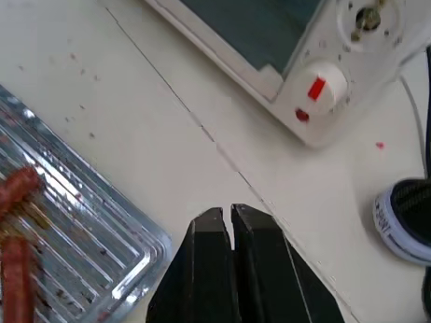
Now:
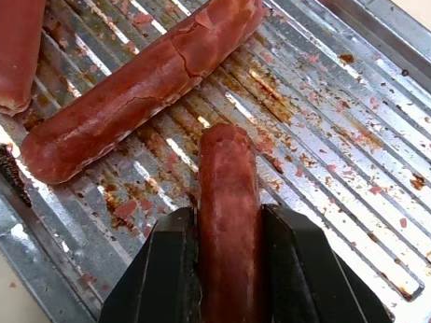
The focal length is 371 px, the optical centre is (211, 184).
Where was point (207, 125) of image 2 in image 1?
[8, 234]
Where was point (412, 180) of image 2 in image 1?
[101, 251]
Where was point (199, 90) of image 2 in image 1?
[4, 217]
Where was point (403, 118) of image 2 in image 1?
[101, 222]
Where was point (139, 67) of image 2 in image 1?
out of view
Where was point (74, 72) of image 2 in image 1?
out of view
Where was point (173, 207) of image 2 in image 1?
out of view
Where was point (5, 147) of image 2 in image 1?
out of view
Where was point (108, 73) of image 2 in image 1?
out of view
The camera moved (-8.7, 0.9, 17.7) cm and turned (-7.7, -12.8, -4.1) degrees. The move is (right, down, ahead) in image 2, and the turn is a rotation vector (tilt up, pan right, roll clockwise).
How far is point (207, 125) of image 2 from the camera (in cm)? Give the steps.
Same point in image 1: (8, 234)
Lens distortion: small
Corrected for the turn = (8, 234) rotated by (7.7, 12.8, 4.1) degrees = (105, 171)
Shift in x = 105 - 207 = -102 px
Pixels from centre = 105 - 211 = -106 px
Depth = (focal length * move right - pixels from centre * move ahead) / shift = (371 * (-8.7) - (-106) * 17.7) / (-102) = (-3227.7 - (-1876.2)) / (-102) = -1351.5 / (-102) = 13.2 cm
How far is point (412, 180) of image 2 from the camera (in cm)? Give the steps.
Same point in image 1: (101, 251)
Lens distortion: small
Corrected for the turn = (101, 251) rotated by (7.7, 12.8, 4.1) degrees = (185, 194)
Shift in x = 185 - 412 = -227 px
Pixels from centre = 185 - 211 = -26 px
Depth = (focal length * move right - pixels from centre * move ahead) / shift = (371 * (-8.7) - (-26) * 17.7) / (-227) = (-3227.7 - (-460.2)) / (-227) = -2767.5 / (-227) = 12.2 cm
